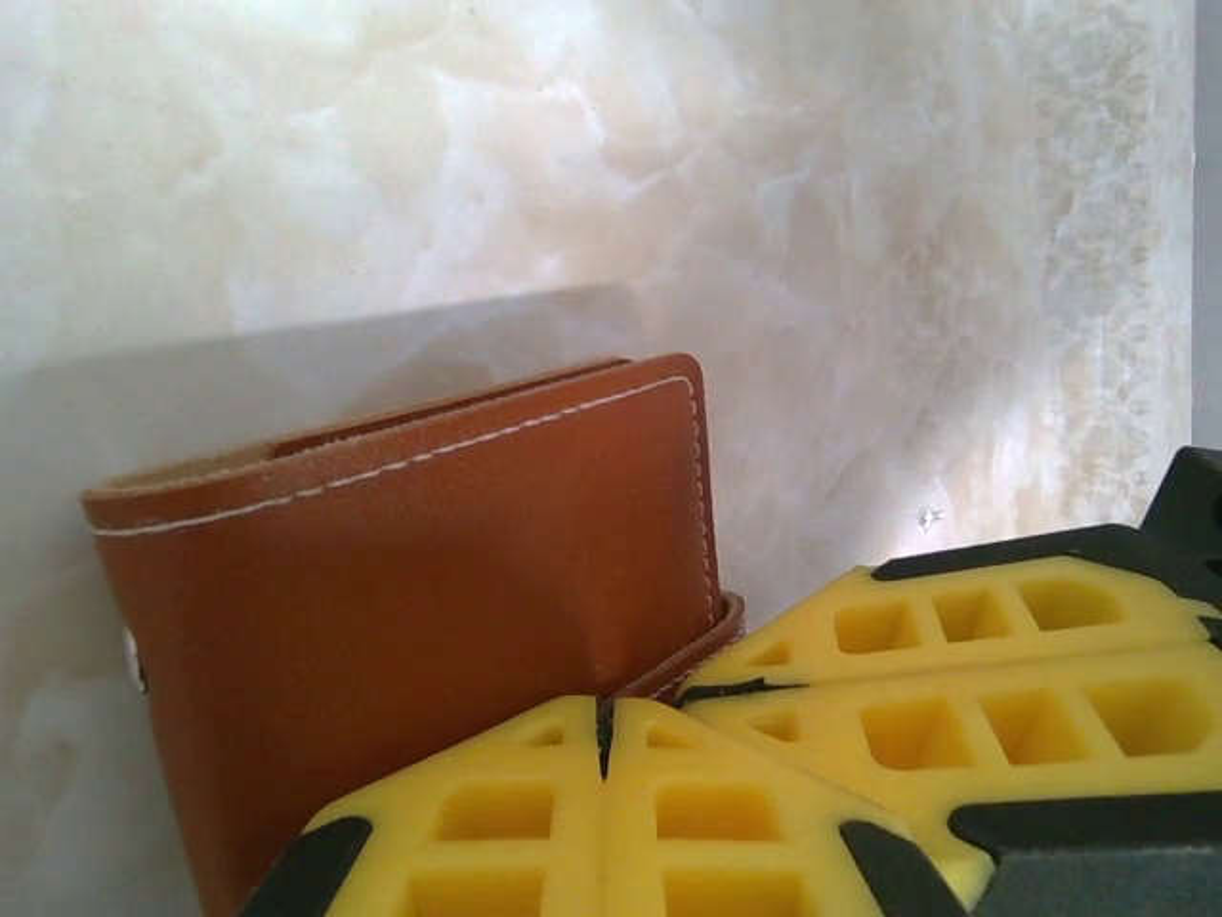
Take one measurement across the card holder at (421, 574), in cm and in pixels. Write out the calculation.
Physical span ≈ 7.4 cm
Opposite edges: (150, 705), (712, 538)
Span in the image = √((712 − 150)² + (705 − 538)²) = 586 px
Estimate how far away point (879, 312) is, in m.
0.180
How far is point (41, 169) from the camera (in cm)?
6.6
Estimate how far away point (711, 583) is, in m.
0.113
